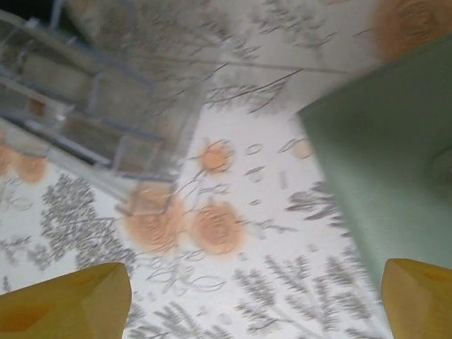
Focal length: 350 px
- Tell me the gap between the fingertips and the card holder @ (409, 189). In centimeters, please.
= 8.7
